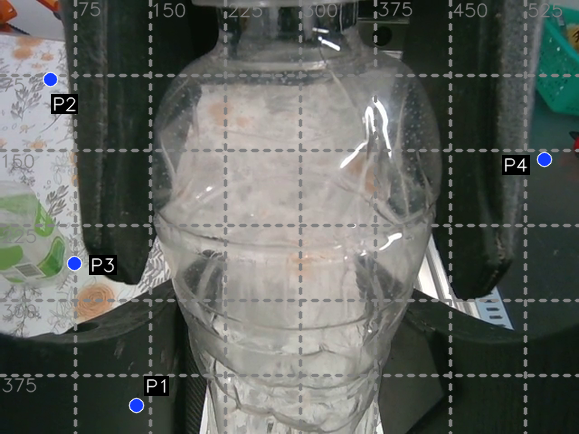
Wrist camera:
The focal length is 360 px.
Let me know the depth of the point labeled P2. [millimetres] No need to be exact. 557 millimetres
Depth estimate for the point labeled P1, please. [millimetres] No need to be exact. 70 millimetres
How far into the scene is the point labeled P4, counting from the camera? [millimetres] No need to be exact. 625 millimetres
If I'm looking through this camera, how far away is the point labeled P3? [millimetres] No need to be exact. 403 millimetres
